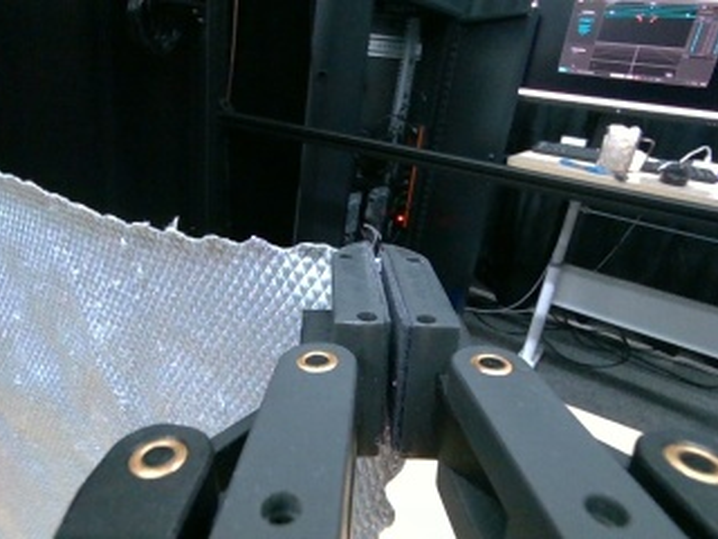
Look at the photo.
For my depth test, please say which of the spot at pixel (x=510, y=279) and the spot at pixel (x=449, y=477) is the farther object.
the spot at pixel (x=510, y=279)
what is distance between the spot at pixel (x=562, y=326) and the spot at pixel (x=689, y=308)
around 0.58 meters
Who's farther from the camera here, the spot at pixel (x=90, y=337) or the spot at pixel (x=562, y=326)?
the spot at pixel (x=562, y=326)
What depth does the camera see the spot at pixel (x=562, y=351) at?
around 1.82 meters
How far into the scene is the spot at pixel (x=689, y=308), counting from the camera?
around 1.43 meters
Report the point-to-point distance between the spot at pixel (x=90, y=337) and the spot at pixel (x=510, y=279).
around 1.99 meters
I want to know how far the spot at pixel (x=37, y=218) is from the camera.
around 0.17 meters
